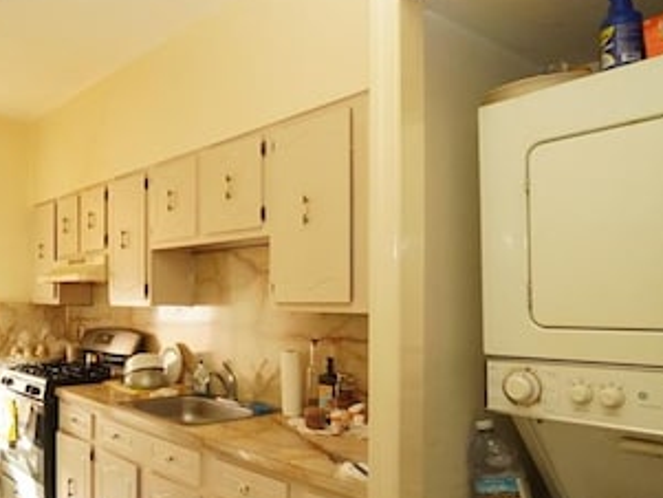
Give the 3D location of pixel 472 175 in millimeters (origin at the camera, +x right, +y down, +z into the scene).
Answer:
(290, -159, 1422)

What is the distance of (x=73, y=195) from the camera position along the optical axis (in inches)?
138

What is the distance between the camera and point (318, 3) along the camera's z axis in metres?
2.22

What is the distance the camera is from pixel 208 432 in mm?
2018

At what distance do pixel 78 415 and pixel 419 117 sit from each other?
92.5 inches

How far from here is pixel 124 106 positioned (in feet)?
10.3

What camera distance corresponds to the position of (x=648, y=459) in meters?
1.21

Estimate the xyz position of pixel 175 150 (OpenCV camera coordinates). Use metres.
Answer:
(-0.79, -0.48, 2.73)

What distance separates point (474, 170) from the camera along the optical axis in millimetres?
1430

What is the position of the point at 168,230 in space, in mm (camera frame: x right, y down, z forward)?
(-822, -93, 2707)

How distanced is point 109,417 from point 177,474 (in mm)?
589

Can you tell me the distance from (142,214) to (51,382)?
1079 mm

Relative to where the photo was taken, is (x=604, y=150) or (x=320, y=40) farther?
(x=320, y=40)

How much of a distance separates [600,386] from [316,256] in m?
1.14

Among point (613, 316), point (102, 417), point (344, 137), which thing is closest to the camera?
point (613, 316)

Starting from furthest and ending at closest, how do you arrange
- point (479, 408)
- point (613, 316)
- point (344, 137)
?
point (344, 137) → point (479, 408) → point (613, 316)

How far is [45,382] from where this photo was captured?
9.24 ft

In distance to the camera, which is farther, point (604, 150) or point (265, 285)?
point (265, 285)

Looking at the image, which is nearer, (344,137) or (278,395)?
(344,137)

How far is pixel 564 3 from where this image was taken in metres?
1.40

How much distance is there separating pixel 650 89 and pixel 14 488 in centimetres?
359

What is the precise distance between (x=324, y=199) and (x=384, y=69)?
905mm

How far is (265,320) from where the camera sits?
2.66 metres
